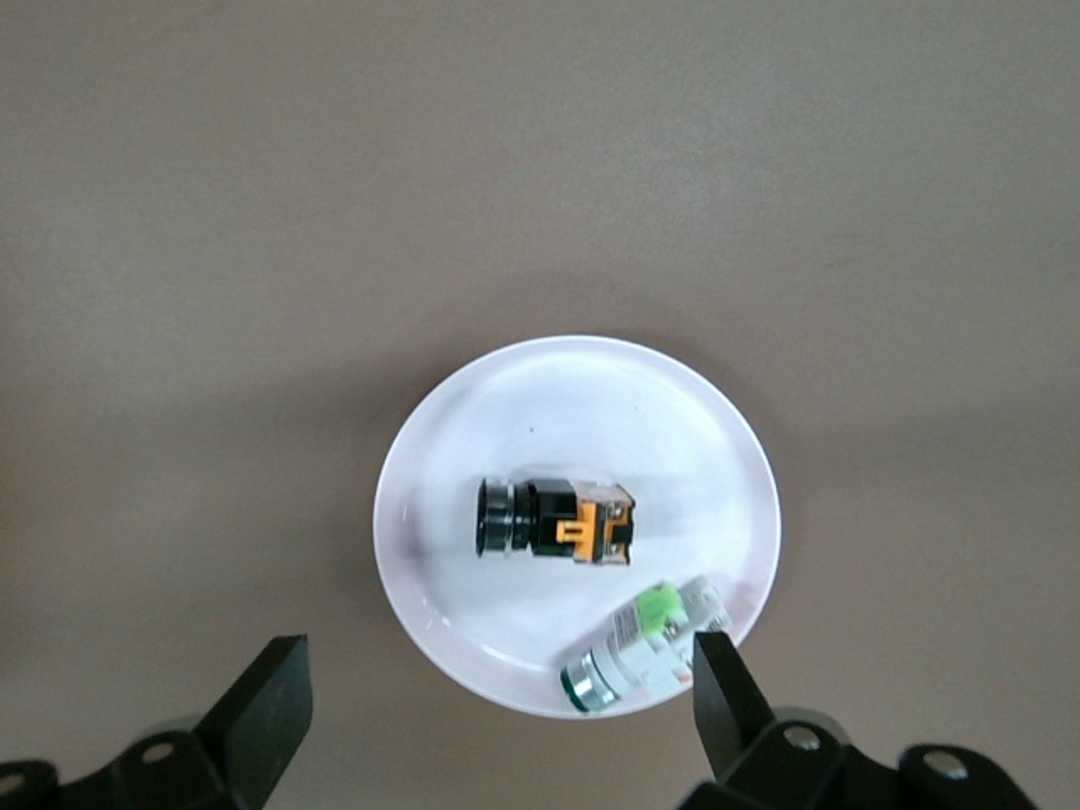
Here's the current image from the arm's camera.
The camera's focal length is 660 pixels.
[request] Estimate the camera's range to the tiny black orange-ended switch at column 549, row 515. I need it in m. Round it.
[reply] 0.27 metres
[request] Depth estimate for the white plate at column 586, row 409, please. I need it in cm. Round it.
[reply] 30 centimetres
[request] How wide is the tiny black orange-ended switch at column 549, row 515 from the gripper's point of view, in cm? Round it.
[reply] 3 centimetres
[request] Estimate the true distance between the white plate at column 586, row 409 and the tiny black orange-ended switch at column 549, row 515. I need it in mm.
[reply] 55 millimetres
